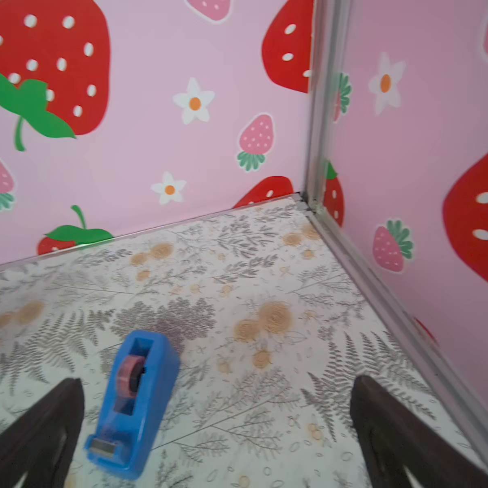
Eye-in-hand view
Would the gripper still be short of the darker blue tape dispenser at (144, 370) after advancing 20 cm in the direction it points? no
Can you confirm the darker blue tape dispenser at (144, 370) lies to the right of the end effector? no
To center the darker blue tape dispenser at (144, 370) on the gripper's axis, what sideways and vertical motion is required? left: 7.5 cm, down: 15.3 cm
